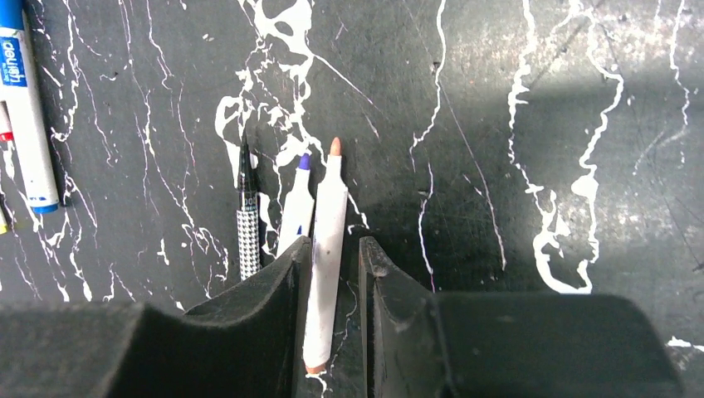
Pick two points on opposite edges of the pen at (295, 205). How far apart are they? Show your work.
True size ≈ 1.3 cm
Opposite edges: (285, 204), (313, 208)
Size in the image = √((313 − 285)² + (208 − 204)²) = 28 px
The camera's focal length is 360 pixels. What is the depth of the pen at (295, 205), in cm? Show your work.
Depth = focal length × true size / size in the image = 360 × 1.3 / 28 = 16.7 cm
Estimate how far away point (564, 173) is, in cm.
11.7
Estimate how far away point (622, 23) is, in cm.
10.3
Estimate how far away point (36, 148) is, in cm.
22.6
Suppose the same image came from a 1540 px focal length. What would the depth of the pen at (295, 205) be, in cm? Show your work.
Depth = focal length × true size / size in the image = 1540 × 1.3 / 28 = 71.5 cm
